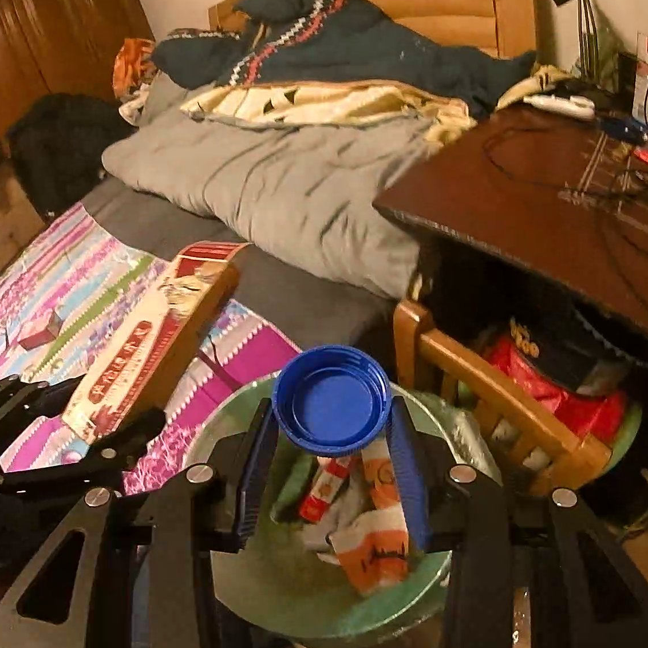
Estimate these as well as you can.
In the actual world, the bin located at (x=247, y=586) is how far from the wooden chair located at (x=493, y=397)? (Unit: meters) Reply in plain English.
Straight-line distance, the bin located at (x=247, y=586) to the wooden chair located at (x=493, y=397): 0.285 meters.

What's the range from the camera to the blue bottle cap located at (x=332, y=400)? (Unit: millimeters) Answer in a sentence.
The blue bottle cap located at (x=332, y=400) is at a depth of 125 millimeters.

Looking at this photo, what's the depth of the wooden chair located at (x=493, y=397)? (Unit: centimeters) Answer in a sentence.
The camera is separated from the wooden chair located at (x=493, y=397) by 29.7 centimeters.

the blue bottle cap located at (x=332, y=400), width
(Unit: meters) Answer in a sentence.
In reality, the blue bottle cap located at (x=332, y=400) is 0.041 meters wide.

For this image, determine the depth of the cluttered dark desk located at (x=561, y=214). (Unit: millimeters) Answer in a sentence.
The z-distance from the camera to the cluttered dark desk located at (x=561, y=214) is 318 millimeters.

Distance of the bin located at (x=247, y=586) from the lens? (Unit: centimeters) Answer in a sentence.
Measured from the camera, the bin located at (x=247, y=586) is 24.0 centimeters away.

